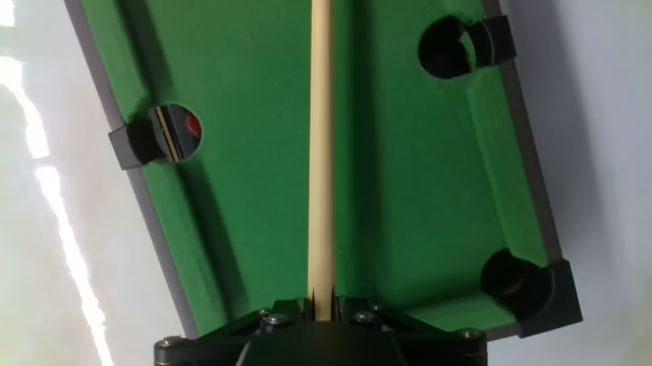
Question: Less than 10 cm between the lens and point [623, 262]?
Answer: no

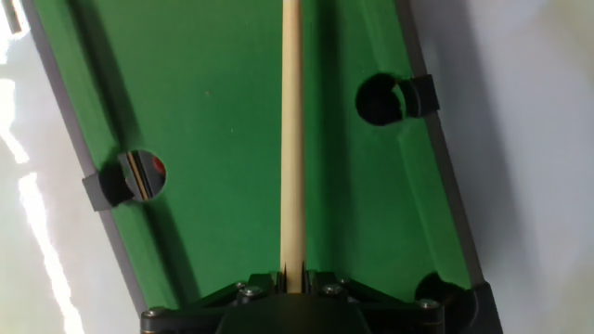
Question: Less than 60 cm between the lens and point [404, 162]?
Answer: yes

